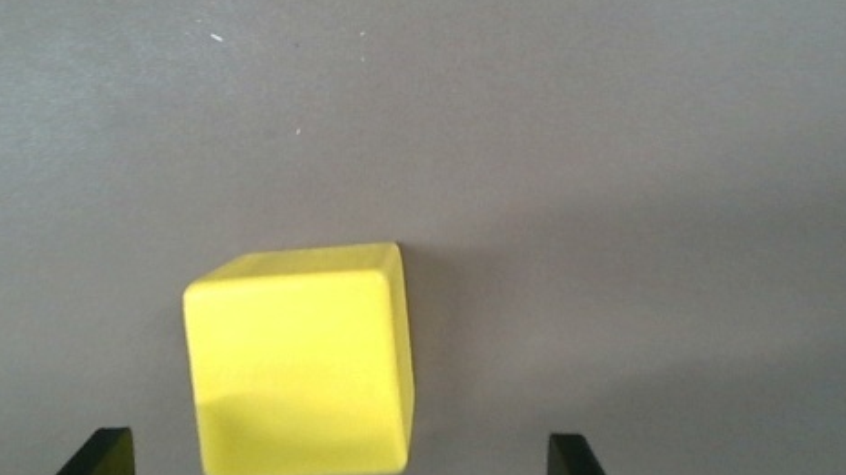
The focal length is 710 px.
Pointing the fingers straight at the block at pixel (299,363) calls for a shift of 0.4 in to the left and 0.8 in up.
